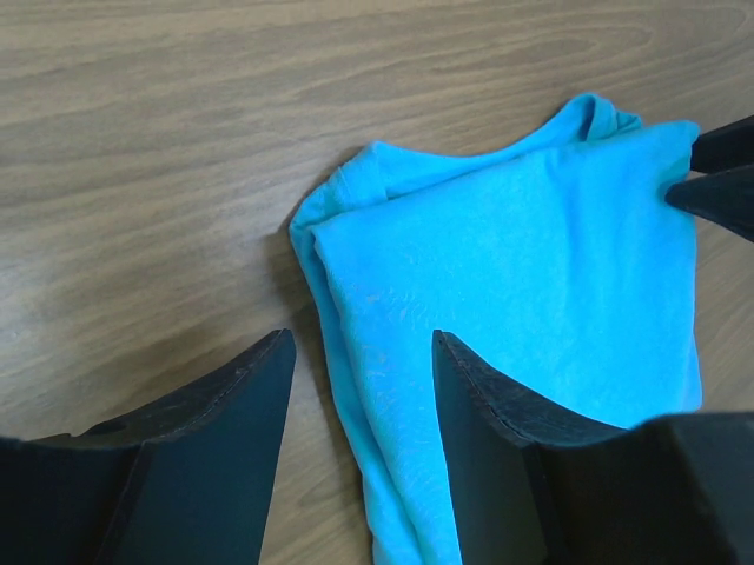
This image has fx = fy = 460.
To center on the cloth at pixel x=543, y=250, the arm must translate right.
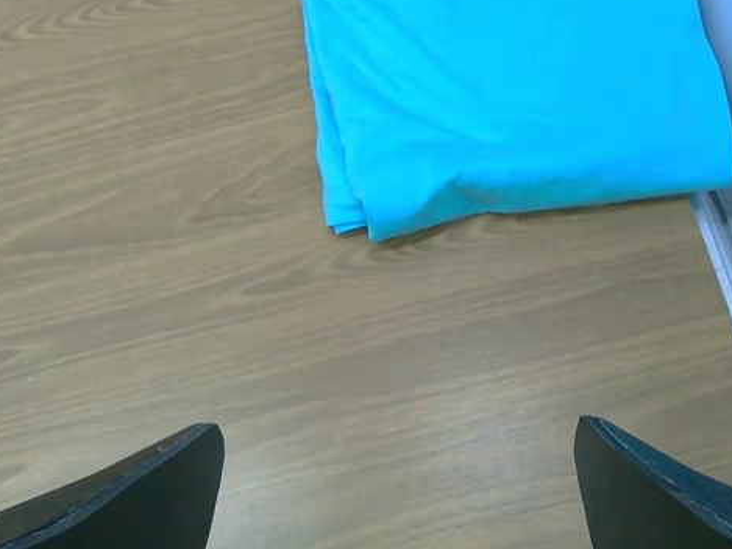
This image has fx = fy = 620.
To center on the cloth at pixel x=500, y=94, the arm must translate right.
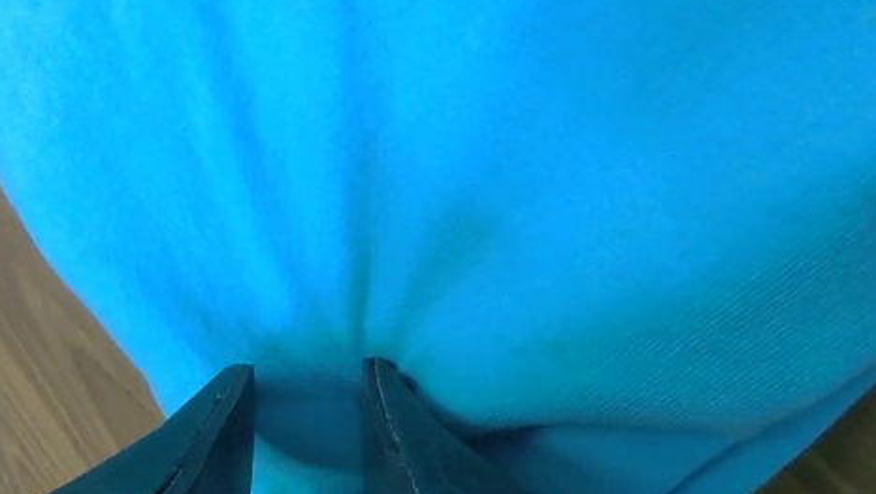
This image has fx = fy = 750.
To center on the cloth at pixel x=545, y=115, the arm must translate right.
